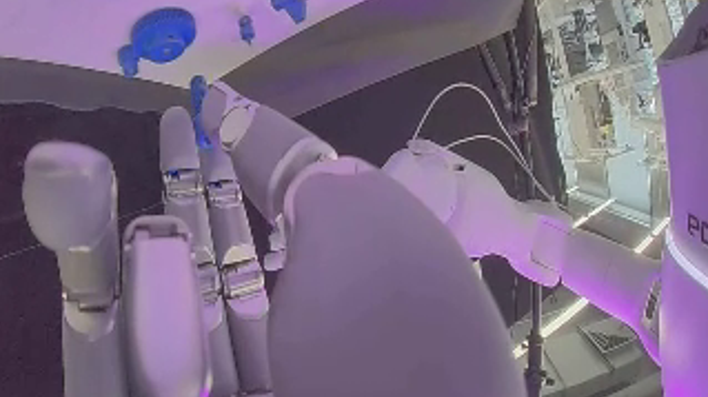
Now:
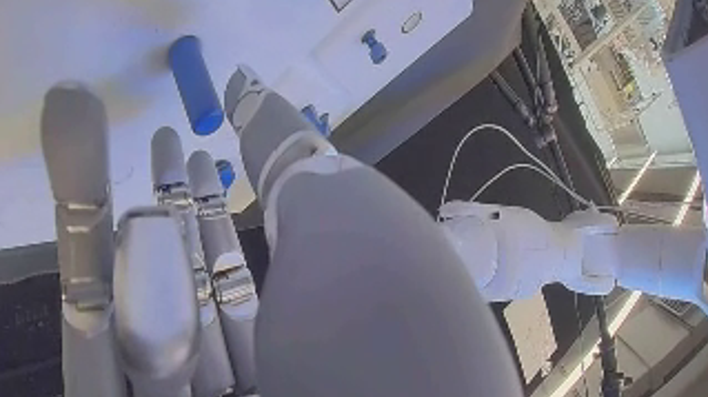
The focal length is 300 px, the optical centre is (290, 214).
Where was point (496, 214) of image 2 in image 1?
[461, 166]
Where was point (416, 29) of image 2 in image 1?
out of view
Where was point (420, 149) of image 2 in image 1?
[393, 93]
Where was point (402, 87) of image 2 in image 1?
[389, 9]
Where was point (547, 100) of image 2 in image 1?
[527, 93]
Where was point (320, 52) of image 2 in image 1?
out of view
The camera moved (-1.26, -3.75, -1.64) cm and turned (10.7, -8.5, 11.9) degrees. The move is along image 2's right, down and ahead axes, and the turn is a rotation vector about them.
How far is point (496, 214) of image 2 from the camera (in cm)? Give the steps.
In image 1: (461, 166)
Lens distortion: too large to triangulate
Depth: about 33.5 cm
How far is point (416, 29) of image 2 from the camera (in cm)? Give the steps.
In image 1: out of view, so can't triangulate
Depth: about 24.8 cm
